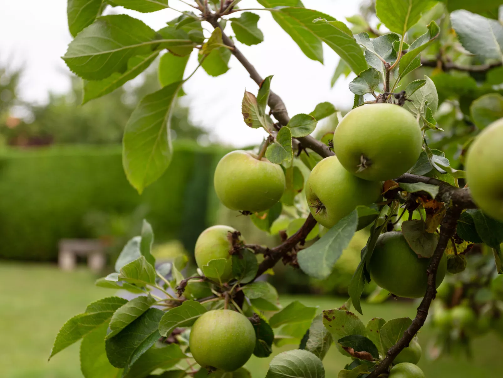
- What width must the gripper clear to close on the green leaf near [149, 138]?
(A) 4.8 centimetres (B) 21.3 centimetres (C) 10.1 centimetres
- A
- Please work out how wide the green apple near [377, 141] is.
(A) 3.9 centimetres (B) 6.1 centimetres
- B
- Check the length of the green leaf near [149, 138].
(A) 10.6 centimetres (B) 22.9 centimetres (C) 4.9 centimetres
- A
